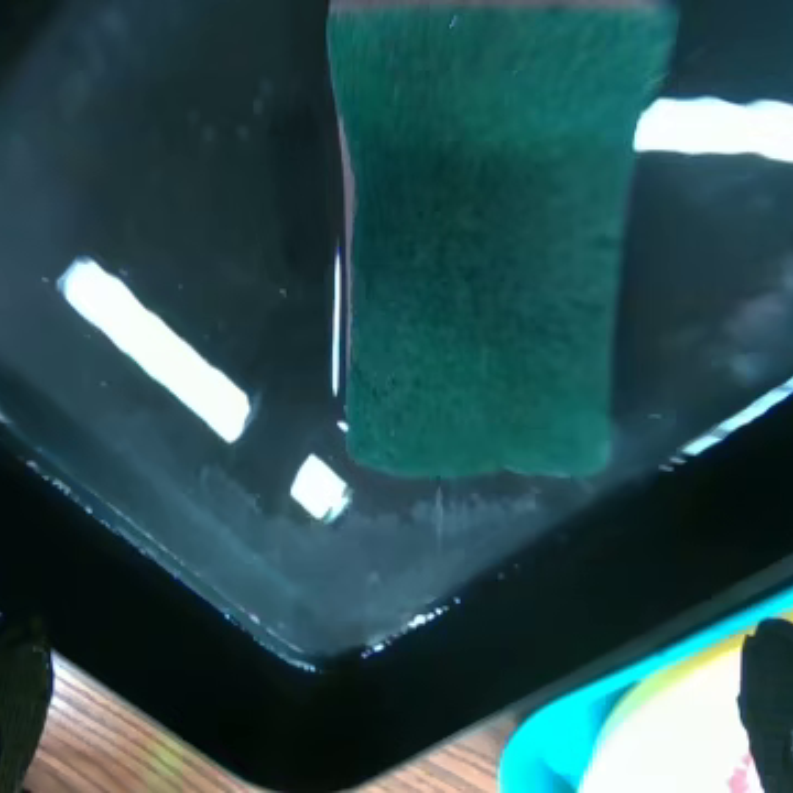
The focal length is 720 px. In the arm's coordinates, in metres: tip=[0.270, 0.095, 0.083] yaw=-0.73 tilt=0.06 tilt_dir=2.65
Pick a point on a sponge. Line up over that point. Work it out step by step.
Sponge: pixel (505, 188)
Going straight down, the gripper lands at: (415, 373)
Gap right in the image ≈ 0.017 m
Gap up in the image ≈ 0.046 m
Image right, in the arm's axes = (cos(yaw), sin(yaw)) = (cos(-0.73), sin(-0.73)) = (0.745, -0.667)
Image up, in the arm's axes = (-sin(yaw), cos(yaw)) = (0.667, 0.745)
Move = gap right * image right + gap up * image up = 0.017 * (0.745, -0.667) + 0.046 * (0.667, 0.745) = (0.043, 0.023) m
Target = tip + move = (0.270, 0.095) + (0.043, 0.023) = (0.313, 0.118) m
Distance to move = sqrt(0.043^2 + 0.023^2) = 0.049 m
Lined up before the move (within 0.02 m)? 0.049 >= 0.02, so no
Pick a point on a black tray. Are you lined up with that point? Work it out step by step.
Black tray: pixel (318, 637)
Going straight down, the gripper lands at: (415, 373)
Gap right in the image ≈ -0.028 m
Gap up in the image ≈ -0.091 m
Image right, in the arm's axes = (cos(yaw), sin(yaw)) = (cos(-0.73), sin(-0.73)) = (0.745, -0.667)
Image up, in the arm's axes = (-sin(yaw), cos(yaw)) = (0.667, 0.745)
Move = gap right * image right + gap up * image up = -0.028 * (0.745, -0.667) + (-0.091) * (0.667, 0.745) = (-0.082, -0.049) m
Target = tip + move = (0.270, 0.095) + (-0.082, -0.049) = (0.188, 0.046) m
Distance to move = sqrt((-0.082)^2 + (-0.049)^2) = 0.096 m
Lined up (within 0.02 m)? 0.096 >= 0.02, so no
